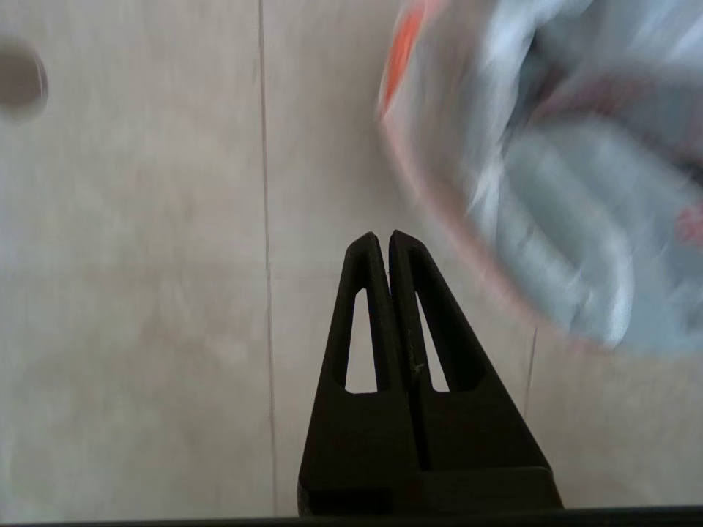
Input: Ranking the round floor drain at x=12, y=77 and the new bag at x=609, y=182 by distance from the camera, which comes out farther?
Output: the round floor drain
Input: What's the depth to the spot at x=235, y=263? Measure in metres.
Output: 0.492m
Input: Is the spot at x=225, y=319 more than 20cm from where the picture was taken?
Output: yep
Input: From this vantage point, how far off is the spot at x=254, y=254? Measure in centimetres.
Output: 49.2cm
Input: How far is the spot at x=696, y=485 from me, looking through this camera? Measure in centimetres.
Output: 65.2cm
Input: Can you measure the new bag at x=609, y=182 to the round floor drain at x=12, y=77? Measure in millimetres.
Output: 495mm
